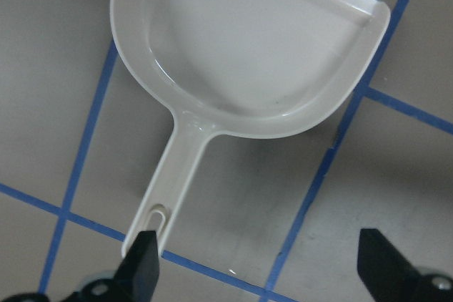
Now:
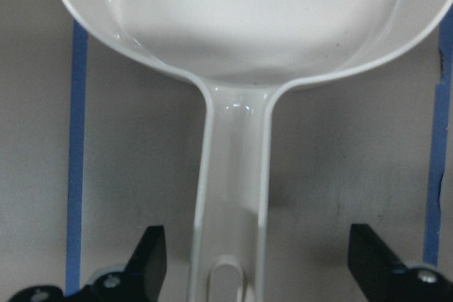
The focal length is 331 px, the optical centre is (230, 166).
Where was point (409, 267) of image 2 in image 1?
on the gripper
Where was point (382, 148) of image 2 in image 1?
[281, 175]
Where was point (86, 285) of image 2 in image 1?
on the gripper
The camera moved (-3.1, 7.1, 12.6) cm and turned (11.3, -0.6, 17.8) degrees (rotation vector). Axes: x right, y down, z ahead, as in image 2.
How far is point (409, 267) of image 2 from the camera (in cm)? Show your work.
In image 1: it moves with the camera, so can't triangulate
Depth ~ 10.4 cm
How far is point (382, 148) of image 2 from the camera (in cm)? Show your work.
In image 1: (281, 175)
Lens distortion: small
Corrected for the turn = (281, 175) rotated by (-11.3, 0.6, -17.8) degrees = (296, 223)
Parallax in x = 296 - 382 = -86 px
Pixels from centre = 296 - 230 = 66 px
Depth = (focal length * move right - pixels from centre * move ahead) / parallax = (331 * (-3.1) - 66 * 12.6) / (-86) = (-1026.1 - 831.6) / (-86) = -1857.7 / (-86) = 21.6 cm
